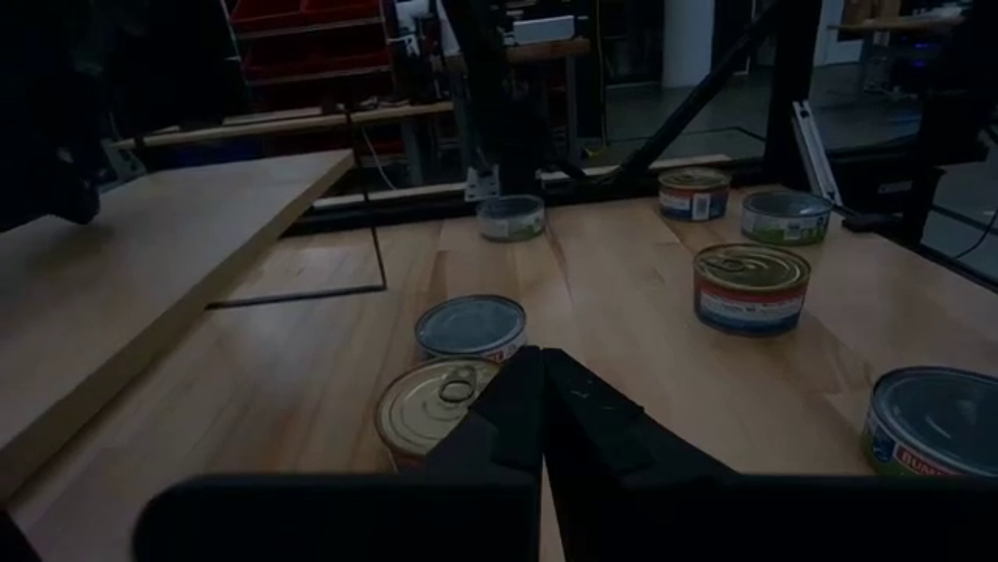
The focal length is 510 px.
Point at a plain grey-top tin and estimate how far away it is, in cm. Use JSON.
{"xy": [473, 325], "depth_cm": 38.4}
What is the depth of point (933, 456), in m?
0.233
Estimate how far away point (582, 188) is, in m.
0.706
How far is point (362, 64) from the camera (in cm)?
319.1
